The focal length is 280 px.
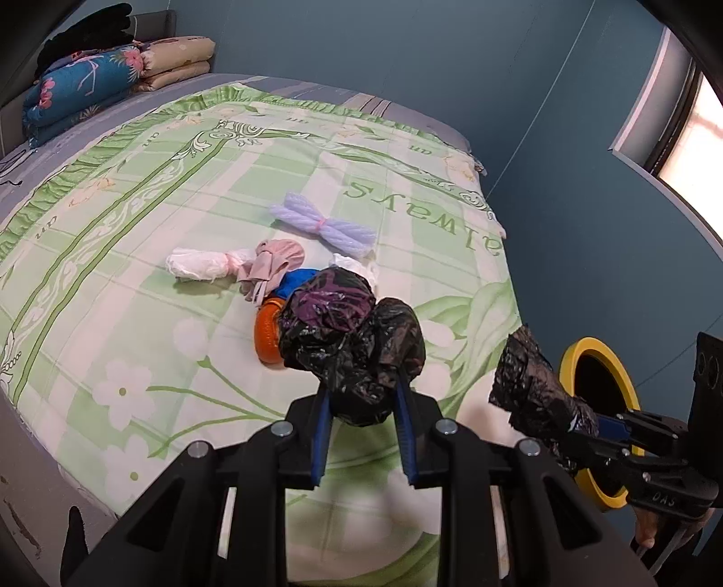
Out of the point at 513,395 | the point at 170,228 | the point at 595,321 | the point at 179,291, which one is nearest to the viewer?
the point at 513,395

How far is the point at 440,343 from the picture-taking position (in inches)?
12.72

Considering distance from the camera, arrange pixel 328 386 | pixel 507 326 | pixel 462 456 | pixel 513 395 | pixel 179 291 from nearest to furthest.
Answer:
pixel 462 456 → pixel 328 386 → pixel 513 395 → pixel 179 291 → pixel 507 326

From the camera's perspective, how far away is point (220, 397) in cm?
21.5

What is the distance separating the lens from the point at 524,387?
139 mm

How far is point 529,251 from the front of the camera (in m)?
0.976

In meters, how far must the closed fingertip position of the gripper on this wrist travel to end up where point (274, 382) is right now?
0.140

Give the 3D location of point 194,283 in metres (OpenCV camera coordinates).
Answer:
(-0.192, -0.027, 0.277)

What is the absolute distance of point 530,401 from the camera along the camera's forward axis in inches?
5.31

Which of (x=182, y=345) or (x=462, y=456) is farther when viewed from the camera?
(x=182, y=345)

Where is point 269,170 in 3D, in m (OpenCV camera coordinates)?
(-0.174, -0.258, 0.460)

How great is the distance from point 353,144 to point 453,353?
0.558m

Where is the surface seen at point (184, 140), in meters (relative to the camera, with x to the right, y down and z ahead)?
(-0.419, -0.394, 0.470)

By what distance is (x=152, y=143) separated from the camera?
1.454 feet

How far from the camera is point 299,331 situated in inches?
4.48

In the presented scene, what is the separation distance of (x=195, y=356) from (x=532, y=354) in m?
0.281

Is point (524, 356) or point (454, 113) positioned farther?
point (454, 113)

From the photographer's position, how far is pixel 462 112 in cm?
123.1

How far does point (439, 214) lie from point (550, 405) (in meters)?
0.449

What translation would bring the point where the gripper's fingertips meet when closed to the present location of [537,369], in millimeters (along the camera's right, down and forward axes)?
(110, 4, 15)

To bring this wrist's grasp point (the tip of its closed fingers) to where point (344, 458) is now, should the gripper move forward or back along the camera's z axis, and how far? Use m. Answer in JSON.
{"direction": "forward", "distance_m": 0.082}

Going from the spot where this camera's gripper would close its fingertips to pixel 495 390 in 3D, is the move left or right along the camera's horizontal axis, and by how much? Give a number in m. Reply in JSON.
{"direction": "right", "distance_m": 0.082}

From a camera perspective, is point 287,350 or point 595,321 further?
point 595,321

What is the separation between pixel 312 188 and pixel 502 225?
1.201 meters

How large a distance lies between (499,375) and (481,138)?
5.526ft

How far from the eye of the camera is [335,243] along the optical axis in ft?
1.181

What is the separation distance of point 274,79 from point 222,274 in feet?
5.307
